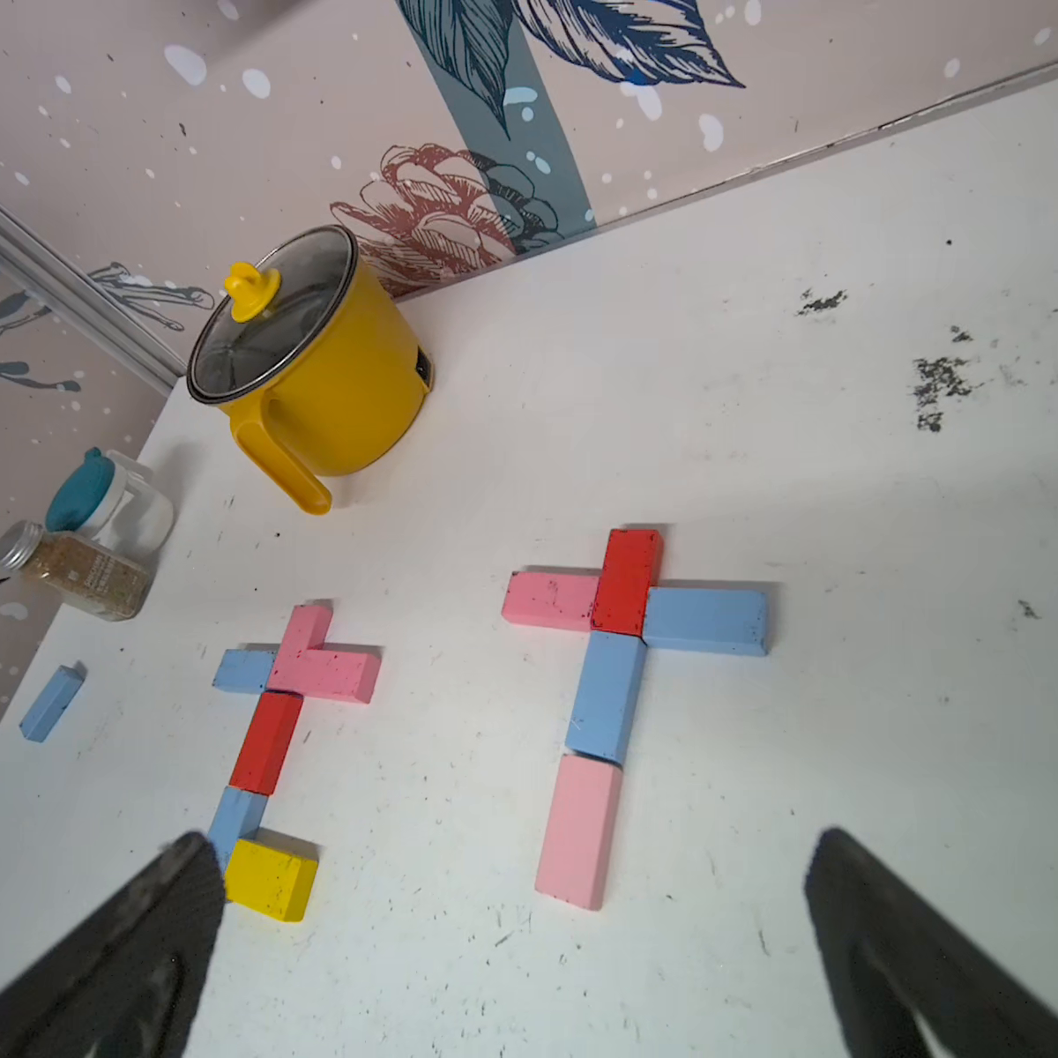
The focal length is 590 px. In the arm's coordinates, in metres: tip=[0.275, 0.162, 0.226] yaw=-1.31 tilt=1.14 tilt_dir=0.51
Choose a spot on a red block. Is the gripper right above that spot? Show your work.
Red block: pixel (626, 580)
Spot straight below the gripper: (754, 933)
Error right in the image ≈ -0.032 m
Error up in the image ≈ 0.158 m
Image right, in the arm's axes = (cos(yaw), sin(yaw)) = (cos(-1.31), sin(-1.31)) = (0.258, -0.966)
Image up, in the arm's axes = (-sin(yaw), cos(yaw)) = (0.966, 0.258)
Move = error right * image right + error up * image up = -0.032 * (0.258, -0.966) + 0.158 * (0.966, 0.258) = (0.144, 0.072) m
Goal = tip + move = (0.275, 0.162) + (0.144, 0.072) = (0.419, 0.234) m
Distance to move = sqrt(0.144^2 + 0.072^2) = 0.161 m
Lined up (within 0.02 m)? 0.161 >= 0.02, so no
